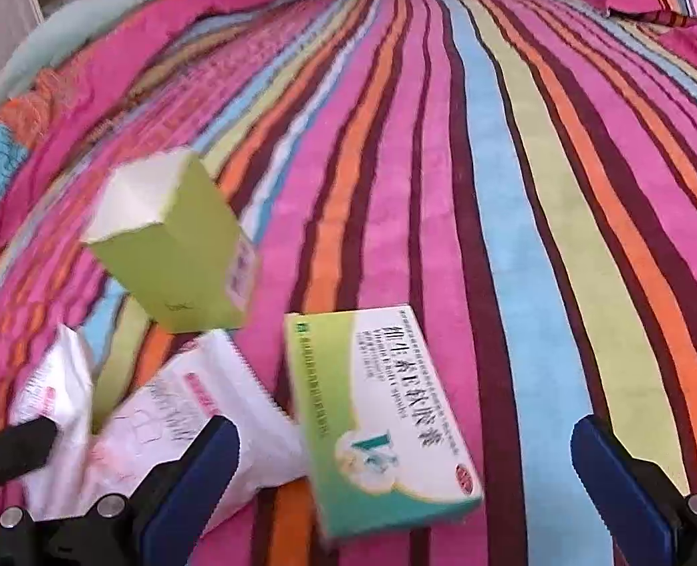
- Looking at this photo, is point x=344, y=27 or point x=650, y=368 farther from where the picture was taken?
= point x=344, y=27
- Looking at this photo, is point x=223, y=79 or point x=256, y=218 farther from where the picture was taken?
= point x=223, y=79
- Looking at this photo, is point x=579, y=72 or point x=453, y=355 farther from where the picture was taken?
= point x=579, y=72
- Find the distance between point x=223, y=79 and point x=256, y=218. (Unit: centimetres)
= 42
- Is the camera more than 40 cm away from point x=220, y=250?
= no
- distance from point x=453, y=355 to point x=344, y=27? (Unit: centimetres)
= 68
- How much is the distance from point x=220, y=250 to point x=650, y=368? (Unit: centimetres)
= 20
